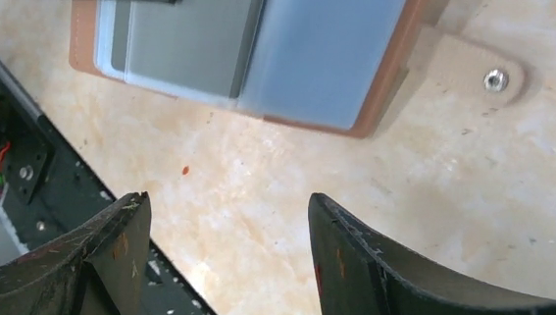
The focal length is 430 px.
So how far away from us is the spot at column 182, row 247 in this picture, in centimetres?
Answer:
~30 cm.
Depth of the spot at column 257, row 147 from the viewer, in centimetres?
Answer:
~27 cm.
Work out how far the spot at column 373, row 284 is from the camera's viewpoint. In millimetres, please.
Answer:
~84 mm.
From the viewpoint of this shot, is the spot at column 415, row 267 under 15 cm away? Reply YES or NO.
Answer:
YES.
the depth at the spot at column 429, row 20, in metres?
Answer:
~0.22 m.
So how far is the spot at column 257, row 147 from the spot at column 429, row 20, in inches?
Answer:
~5 in.
